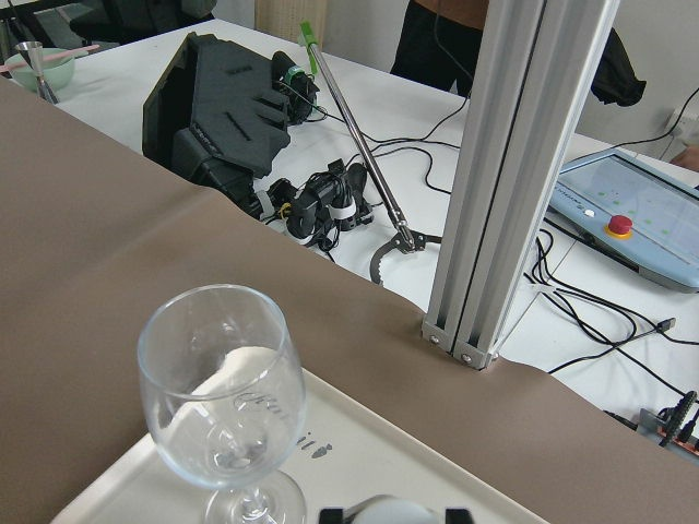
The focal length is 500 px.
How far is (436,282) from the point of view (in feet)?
1.387

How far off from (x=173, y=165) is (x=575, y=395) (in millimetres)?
576

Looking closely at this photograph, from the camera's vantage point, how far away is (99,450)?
0.385 m

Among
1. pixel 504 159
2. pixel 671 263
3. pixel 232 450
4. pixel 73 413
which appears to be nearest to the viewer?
pixel 232 450

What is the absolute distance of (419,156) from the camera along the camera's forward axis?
0.935 meters

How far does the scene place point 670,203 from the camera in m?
0.792

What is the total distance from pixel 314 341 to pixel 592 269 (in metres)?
0.457

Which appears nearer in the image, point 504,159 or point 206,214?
point 504,159

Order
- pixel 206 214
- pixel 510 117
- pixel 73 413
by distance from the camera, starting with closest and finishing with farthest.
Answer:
pixel 510 117 < pixel 73 413 < pixel 206 214

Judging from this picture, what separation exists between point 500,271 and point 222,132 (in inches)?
18.68

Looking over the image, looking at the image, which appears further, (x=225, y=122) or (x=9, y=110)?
(x=9, y=110)

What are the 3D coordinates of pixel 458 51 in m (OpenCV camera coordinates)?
(0.270, -0.525, 1.270)

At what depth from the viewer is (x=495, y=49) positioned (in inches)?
11.48

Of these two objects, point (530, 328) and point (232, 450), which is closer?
point (232, 450)

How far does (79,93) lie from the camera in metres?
1.075

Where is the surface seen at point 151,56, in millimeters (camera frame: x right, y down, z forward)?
(-490, -502, 1240)

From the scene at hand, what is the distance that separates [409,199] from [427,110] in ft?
1.123

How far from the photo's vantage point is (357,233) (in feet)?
2.445

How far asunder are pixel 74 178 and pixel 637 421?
28.62 inches

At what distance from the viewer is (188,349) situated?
0.239m

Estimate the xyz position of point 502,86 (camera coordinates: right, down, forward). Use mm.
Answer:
(91, -104, 303)

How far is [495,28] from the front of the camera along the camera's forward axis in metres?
0.287

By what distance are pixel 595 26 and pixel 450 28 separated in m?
1.095
